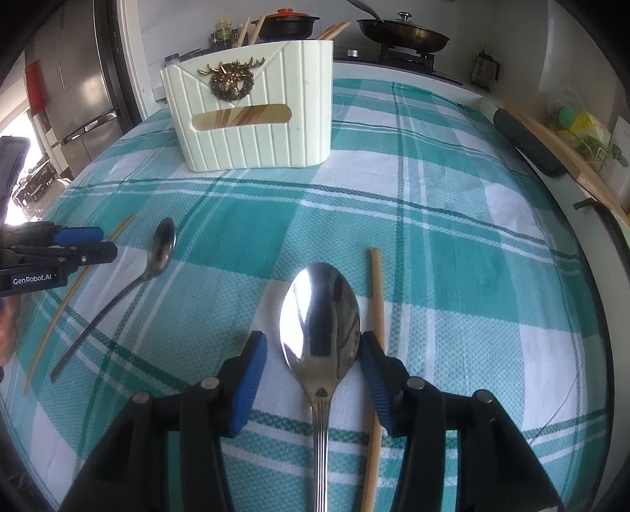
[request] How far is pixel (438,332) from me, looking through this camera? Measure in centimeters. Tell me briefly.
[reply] The scene depth at pixel (438,332) is 12.2 cm.
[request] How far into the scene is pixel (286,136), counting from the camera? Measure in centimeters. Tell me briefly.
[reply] Measured from the camera, pixel (286,136) is 18.9 cm away.
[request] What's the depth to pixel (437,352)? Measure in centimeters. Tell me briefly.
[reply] The z-distance from the camera to pixel (437,352) is 11.6 cm.
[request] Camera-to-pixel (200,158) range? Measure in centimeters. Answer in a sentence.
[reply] The estimated depth of pixel (200,158) from the camera is 20.9 cm.
